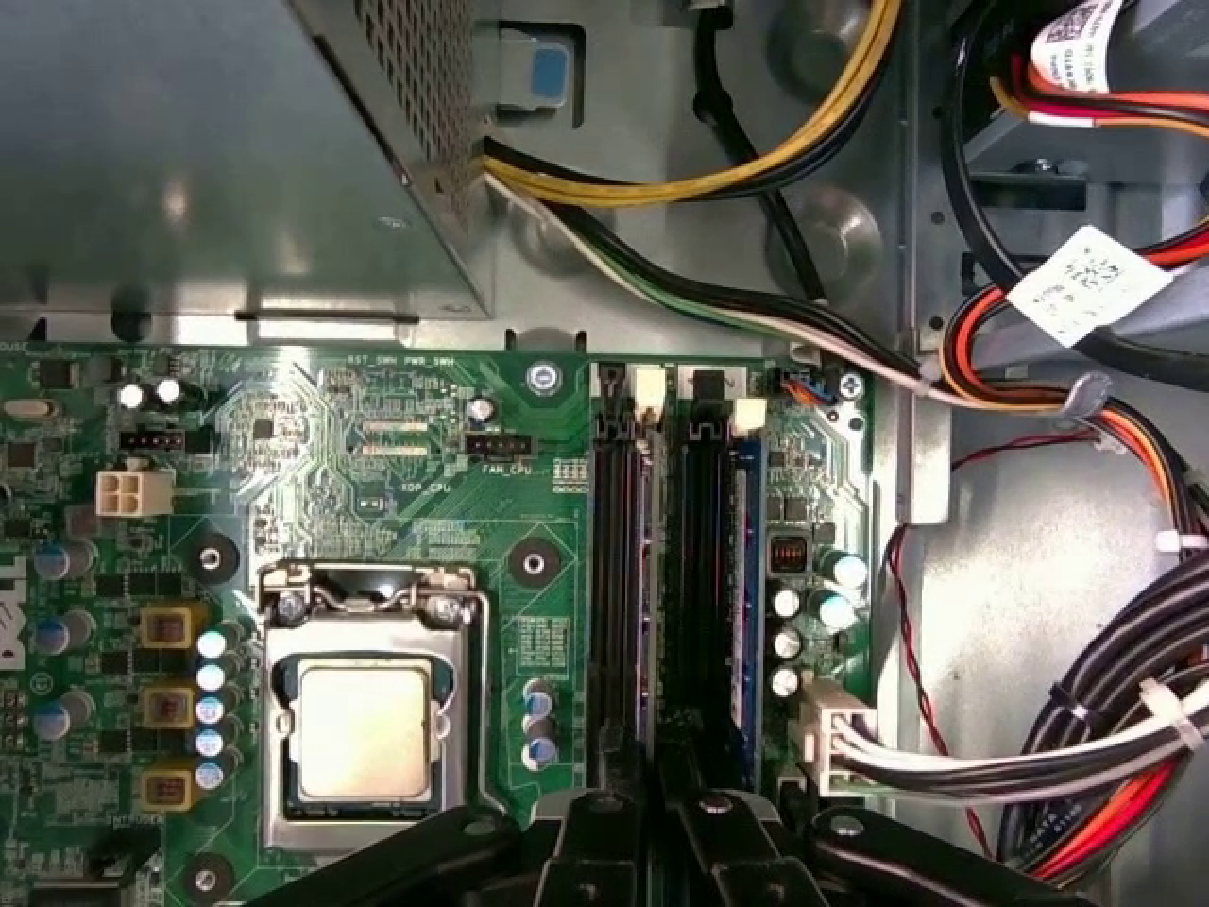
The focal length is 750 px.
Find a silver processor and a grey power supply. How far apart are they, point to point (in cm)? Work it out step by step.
Silver processor: pixel (357, 726), depth ≈ 16.9 cm
Grey power supply: pixel (187, 154), depth ≈ 8.5 cm
Offset in the image plane ≈ 9.5 cm
Depth offset = 16.9 - 8.5 = 8.4 cm
Distance = √(offset in the image plane² + depth offset²) = √(9.5² + 8.4²) = 12.7 cm
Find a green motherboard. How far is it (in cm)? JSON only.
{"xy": [378, 435], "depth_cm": 17.5}
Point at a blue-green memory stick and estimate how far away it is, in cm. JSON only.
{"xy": [745, 567], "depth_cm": 15.5}
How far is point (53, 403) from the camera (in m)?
0.17
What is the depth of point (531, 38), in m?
0.19
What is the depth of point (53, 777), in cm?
17.2
